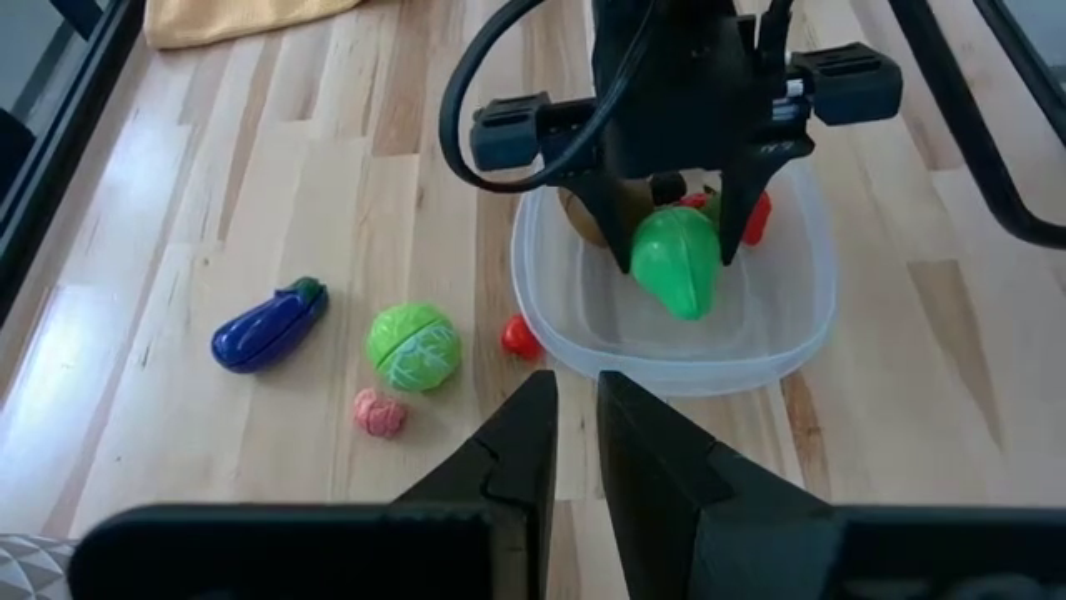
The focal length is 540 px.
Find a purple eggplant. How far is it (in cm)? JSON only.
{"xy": [268, 325], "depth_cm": 31.5}
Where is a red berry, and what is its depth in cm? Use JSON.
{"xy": [520, 339], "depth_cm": 31.4}
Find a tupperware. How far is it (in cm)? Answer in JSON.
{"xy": [800, 335], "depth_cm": 31.3}
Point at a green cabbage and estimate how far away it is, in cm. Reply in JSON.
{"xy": [412, 349], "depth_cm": 29.1}
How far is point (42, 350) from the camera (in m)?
0.342
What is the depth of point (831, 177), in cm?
36.1
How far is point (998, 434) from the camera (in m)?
0.282
